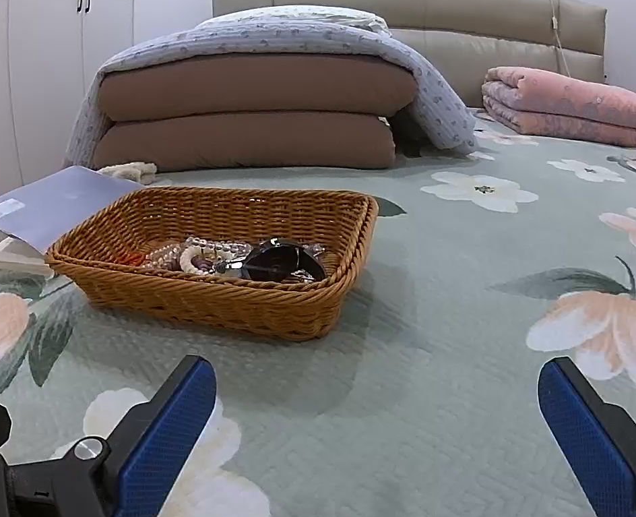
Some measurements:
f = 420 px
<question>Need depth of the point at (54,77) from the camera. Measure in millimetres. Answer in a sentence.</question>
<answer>The distance between the lens and the point at (54,77) is 1315 mm.</answer>
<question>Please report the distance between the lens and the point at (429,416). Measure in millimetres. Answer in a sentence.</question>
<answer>Seen from the camera, the point at (429,416) lies at a depth of 242 mm.</answer>
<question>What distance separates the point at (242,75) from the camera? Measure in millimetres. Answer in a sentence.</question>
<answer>The point at (242,75) appears at a camera distance of 714 mm.</answer>
